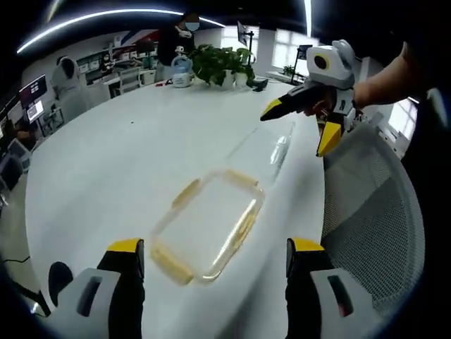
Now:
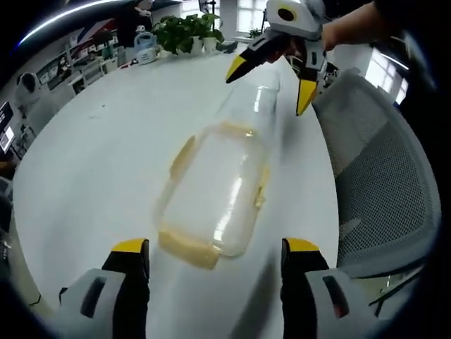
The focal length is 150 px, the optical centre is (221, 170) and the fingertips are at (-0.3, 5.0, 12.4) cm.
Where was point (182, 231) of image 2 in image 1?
[171, 250]
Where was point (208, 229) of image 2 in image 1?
[192, 255]
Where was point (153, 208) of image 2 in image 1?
[153, 227]
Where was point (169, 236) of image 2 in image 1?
[158, 251]
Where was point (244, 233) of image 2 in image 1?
[217, 266]
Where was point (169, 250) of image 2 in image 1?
[155, 261]
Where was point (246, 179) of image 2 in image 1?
[234, 225]
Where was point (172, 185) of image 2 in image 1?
[172, 214]
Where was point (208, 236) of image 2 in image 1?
[190, 260]
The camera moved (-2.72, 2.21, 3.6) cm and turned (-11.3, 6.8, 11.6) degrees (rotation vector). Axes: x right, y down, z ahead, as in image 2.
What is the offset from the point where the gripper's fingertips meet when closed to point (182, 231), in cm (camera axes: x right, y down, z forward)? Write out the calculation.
In image 1: (171, 250)
Lens distortion: too large to triangulate
Depth by eye ≈ 14.5 cm
Right of the camera ≈ -4.1 cm
Down from the camera ≈ 6.4 cm
From the fingertips = (right, down, depth) − fingertips = (-4.1, 6.4, 14.5) − (-0.3, 5.0, 12.4) = (-3.8, 1.4, 2.1) cm
Between the fingers? no
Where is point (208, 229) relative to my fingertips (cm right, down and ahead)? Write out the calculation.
In image 1: (192, 255)
Lens distortion: too large to triangulate
Depth by eye ≈ 14.8 cm
Right of the camera ≈ -1.3 cm
Down from the camera ≈ 6.1 cm
From the fingertips = (right, down, depth) − fingertips = (-1.3, 6.1, 14.8) − (-0.3, 5.0, 12.4) = (-1.0, 1.1, 2.4) cm
Between the fingers? no
